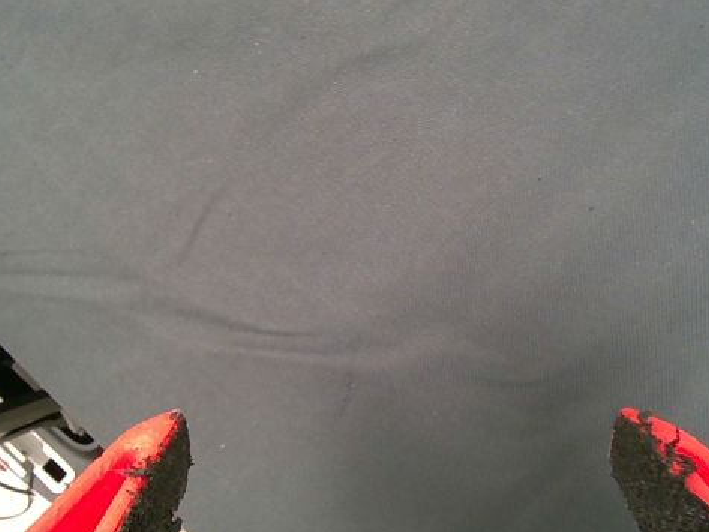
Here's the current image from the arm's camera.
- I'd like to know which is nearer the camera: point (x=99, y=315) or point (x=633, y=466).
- Point (x=633, y=466)
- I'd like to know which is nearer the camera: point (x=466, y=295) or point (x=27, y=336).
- Point (x=466, y=295)
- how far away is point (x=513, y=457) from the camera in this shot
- 19.4 cm
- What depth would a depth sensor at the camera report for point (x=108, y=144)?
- 20.3 cm
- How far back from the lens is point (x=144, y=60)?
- 19.6 cm
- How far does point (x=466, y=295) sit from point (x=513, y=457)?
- 5.8 cm
